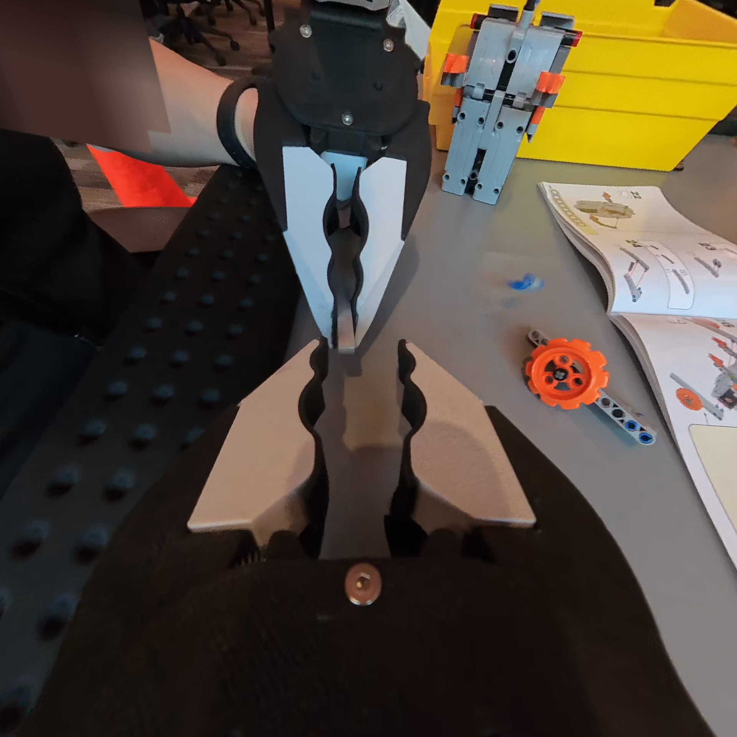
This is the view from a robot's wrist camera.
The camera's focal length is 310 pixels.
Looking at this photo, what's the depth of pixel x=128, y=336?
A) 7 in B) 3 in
A) 7 in
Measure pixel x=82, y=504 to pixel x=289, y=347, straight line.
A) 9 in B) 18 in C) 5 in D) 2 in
C) 5 in
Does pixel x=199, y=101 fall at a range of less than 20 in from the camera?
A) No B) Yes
B) Yes
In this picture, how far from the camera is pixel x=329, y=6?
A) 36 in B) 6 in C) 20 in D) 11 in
B) 6 in
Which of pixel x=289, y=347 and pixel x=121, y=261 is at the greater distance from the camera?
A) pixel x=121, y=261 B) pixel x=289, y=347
A) pixel x=121, y=261
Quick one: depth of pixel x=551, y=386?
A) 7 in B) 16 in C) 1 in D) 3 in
A) 7 in
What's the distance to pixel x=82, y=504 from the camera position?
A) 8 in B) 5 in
B) 5 in
